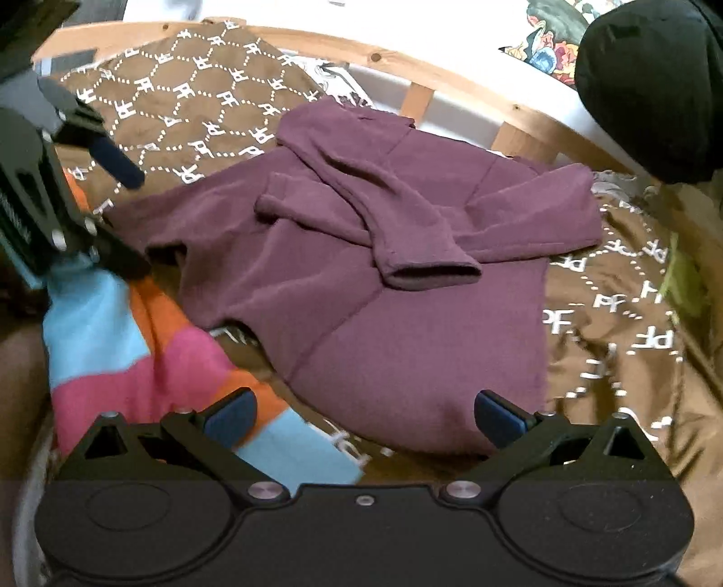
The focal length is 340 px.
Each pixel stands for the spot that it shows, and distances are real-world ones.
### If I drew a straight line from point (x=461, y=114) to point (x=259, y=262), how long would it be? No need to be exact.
roughly 55cm

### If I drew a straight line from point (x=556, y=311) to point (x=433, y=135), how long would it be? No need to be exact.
roughly 32cm

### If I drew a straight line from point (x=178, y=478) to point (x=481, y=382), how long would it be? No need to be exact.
roughly 18cm

